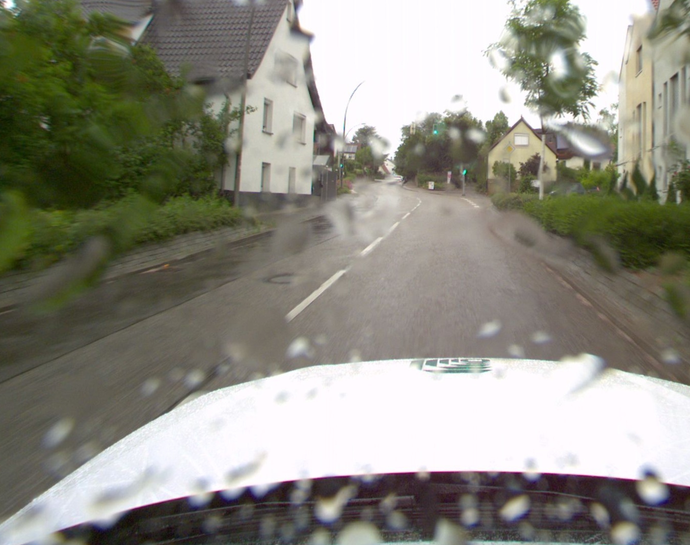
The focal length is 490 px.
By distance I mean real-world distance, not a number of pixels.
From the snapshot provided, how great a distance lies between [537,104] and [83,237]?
12633mm

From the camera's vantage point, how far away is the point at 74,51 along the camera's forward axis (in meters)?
12.9

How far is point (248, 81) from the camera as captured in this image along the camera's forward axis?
16.9m

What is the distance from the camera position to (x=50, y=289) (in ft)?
24.7

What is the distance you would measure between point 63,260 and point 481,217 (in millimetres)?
12704

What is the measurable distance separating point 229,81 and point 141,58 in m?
2.47

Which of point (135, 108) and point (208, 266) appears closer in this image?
point (208, 266)

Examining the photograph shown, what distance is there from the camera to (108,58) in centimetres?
1432

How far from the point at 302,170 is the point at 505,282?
16.7 m

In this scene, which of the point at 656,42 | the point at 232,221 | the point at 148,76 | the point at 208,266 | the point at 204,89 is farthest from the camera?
the point at 204,89

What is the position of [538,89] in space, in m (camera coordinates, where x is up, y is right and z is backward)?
(5.35, 5.83, -13.52)

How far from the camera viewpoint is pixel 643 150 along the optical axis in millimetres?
19617

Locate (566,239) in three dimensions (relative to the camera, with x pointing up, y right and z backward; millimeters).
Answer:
(525, 3966, -8371)

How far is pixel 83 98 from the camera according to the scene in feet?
42.6

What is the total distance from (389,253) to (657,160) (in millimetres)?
13783

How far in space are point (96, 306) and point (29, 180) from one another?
472 centimetres

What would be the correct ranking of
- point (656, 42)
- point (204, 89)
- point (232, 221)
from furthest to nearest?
point (204, 89)
point (232, 221)
point (656, 42)

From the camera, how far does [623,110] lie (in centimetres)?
2537

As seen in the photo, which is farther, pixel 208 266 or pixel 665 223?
pixel 208 266

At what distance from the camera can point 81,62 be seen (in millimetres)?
13340

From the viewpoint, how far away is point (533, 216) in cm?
1108

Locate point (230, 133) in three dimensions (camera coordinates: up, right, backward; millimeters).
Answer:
(4550, -3662, -16755)

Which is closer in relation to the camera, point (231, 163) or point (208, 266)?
point (208, 266)
